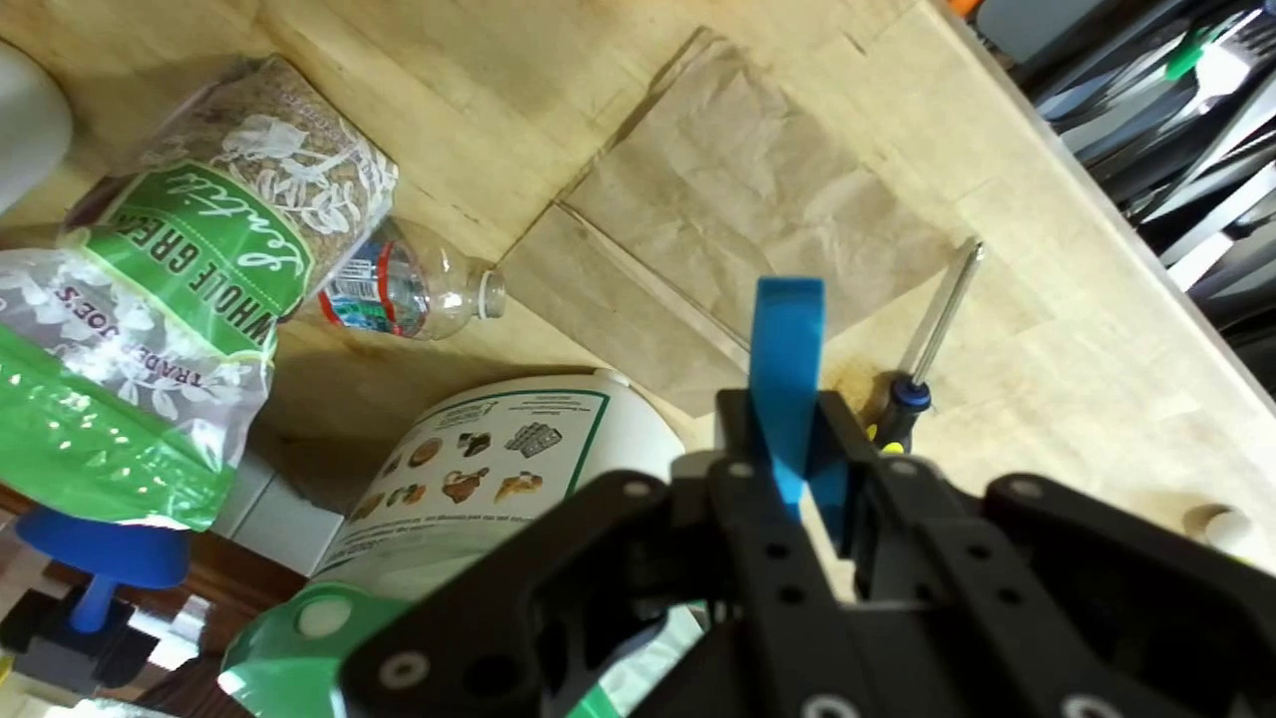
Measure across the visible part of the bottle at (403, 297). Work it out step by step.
Actual size ≈ 6.1 cm
Edges: (396, 336), (417, 226)
Size in pixels = √((417 − 396)² + (336 − 226)²) = 112 px
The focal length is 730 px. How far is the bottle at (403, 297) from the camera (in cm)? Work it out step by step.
Distance = focal length × actual size / size in pixels = 730 × 6.1 / 112 = 39.8 cm
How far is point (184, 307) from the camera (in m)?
0.270
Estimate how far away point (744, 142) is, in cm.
33.0
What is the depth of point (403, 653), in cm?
8.5
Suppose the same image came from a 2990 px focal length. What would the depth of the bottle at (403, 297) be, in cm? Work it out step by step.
Distance = focal length × actual size / size in pixels = 2990 × 6.1 / 112 = 162.8 cm
